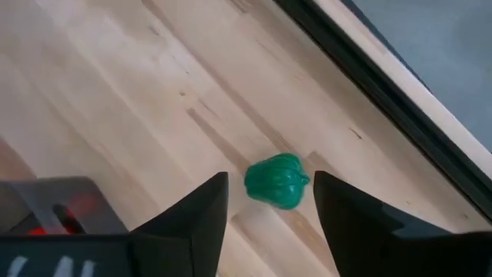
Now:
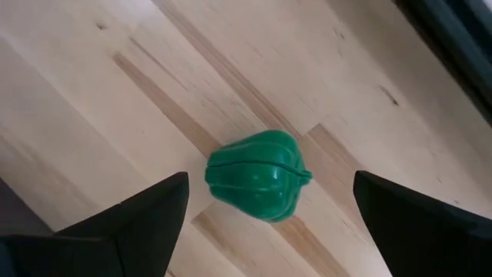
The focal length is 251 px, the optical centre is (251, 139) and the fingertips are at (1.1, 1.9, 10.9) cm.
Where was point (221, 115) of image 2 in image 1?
[253, 146]
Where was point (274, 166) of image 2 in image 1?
[288, 170]
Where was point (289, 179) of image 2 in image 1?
[297, 179]
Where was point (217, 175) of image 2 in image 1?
[251, 179]
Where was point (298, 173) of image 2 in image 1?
[302, 176]
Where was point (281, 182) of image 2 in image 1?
[292, 179]
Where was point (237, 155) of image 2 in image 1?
[265, 166]
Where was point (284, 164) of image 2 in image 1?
[293, 168]
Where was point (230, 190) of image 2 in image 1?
[260, 188]
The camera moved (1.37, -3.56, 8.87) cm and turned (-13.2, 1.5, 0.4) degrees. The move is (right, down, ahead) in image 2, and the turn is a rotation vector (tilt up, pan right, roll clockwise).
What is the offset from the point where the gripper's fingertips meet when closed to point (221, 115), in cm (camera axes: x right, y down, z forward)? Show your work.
In image 1: (253, 146)
Lens distortion: small
Without the rotation = (253, 146) rotated by (13.2, -1.5, -0.4) degrees = (246, 87)
Disparity in y = 87 − 115 = -28 px
Pixels from centre = 87 − 139 = -52 px
Depth = (focal length × move down − pixels from centre × move ahead) ÷ disparity = (251 × (-3.56) − (-52) × 8.87) ÷ (-28) = (-893.56 − (-461.24)) ÷ (-28) = -432.32 ÷ (-28) = 15.4 cm
Right of the camera = (x − centre x) × depth ÷ focal length = (221 − 251) × 15.4 ÷ 251 = -1.8 cm
Down from the camera = (y − centre y) × depth ÷ focal length = (115 − 139) × 15.4 ÷ 251 = -1.5 cm
Offset = (right, down, depth) − fingertips = (-1.8, -1.5, 15.4) − (1.1, 1.9, 10.9) = (-2.9, -3.4, 4.5) cm
Between the fingers? no
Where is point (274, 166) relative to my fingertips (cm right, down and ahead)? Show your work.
In image 1: (288, 170)
Lens distortion: small
Without the rotation = (288, 170) rotated by (13.2, -1.5, -0.4) degrees = (281, 112)
Disparity in y = 112 − 166 = -54 px
Pixels from centre = 112 − 139 = -27 px
Depth = (focal length × move down − pixels from centre × move ahead) ÷ disparity = (251 × (-3.56) − (-27) × 8.87) ÷ (-54) = (-893.56 − (-239.49)) ÷ (-54) = -654.07 ÷ (-54) = 12.1 cm
Right of the camera = (x − centre x) × depth ÷ focal length = (274 − 251) × 12.1 ÷ 251 = 1.1 cm
Down from the camera = (y − centre y) × depth ÷ focal length = (166 − 139) × 12.1 ÷ 251 = 1.3 cm
Offset = (right, down, depth) − fingertips = (1.1, 1.3, 12.1) − (1.1, 1.9, 10.9) = (0.0, -0.6, 1.2) cm
Between the fingers? maybe
